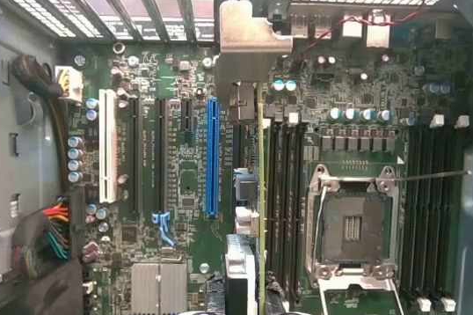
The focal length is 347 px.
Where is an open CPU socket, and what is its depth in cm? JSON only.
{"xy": [354, 225], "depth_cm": 28.4}
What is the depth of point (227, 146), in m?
0.277
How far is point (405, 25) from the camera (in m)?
0.264
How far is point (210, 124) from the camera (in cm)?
27.2
